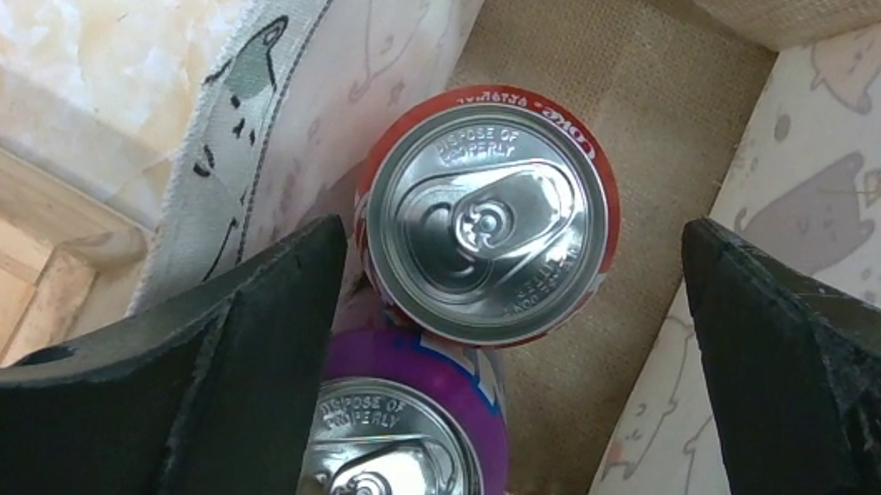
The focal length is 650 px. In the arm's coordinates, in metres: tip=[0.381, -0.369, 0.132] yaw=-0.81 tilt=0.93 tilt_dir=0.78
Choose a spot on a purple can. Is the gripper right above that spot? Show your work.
Purple can: at (393, 477)
Going straight down, the gripper lands at: (513, 236)
Offset right in the image ≈ -0.027 m
Offset up in the image ≈ -0.053 m
Image right, in the arm's axes = (cos(yaw), sin(yaw)) = (cos(-0.81), sin(-0.81)) = (0.689, -0.724)
Image up, in the arm's axes = (-sin(yaw), cos(yaw)) = (0.724, 0.689)
Move = offset right * image right + offset up * image up = -0.027 * (0.689, -0.724) + (-0.053) * (0.724, 0.689) = (-0.057, -0.017) m
Target = tip + move = (0.381, -0.369) + (-0.057, -0.017) = (0.324, -0.386) m
Distance to move = sqrt((-0.057)^2 + (-0.017)^2) = 0.059 m
Lined up (within 0.02 m)? 0.059 >= 0.02, so no
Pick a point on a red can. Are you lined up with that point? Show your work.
Red can: at (488, 189)
Going straight down, the gripper lands at: (513, 236)
Offset right in the image ≈ -0.005 m
Offset up in the image ≈ 0.010 m
Image right, in the arm's axes = (cos(yaw), sin(yaw)) = (cos(-0.81), sin(-0.81)) = (0.689, -0.724)
Image up, in the arm's axes = (-sin(yaw), cos(yaw)) = (0.724, 0.689)
Move = offset right * image right + offset up * image up = -0.005 * (0.689, -0.724) + 0.010 * (0.724, 0.689) = (0.004, 0.011) m
Target = tip + move = (0.381, -0.369) + (0.004, 0.011) = (0.385, -0.358) m
Distance to move = sqrt(0.004^2 + 0.011^2) = 0.012 m
Lined up (within 0.02 m)? 0.012 < 0.02, so yes
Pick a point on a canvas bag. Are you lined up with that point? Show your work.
Canvas bag: at (835, 152)
Going straight down, the gripper lands at: (513, 236)
Offset right in the image ≈ 0.092 m
Offset up in the image ≈ 0.021 m
Image right, in the arm's axes = (cos(yaw), sin(yaw)) = (cos(-0.81), sin(-0.81)) = (0.689, -0.724)
Image up, in the arm's axes = (-sin(yaw), cos(yaw)) = (0.724, 0.689)
Move = offset right * image right + offset up * image up = 0.092 * (0.689, -0.724) + 0.021 * (0.724, 0.689) = (0.079, -0.052) m
Target = tip + move = (0.381, -0.369) + (0.079, -0.052) = (0.460, -0.421) m
Distance to move = sqrt(0.079^2 + (-0.052)^2) = 0.095 m
Lined up (within 0.02 m)? 0.095 >= 0.02, so no
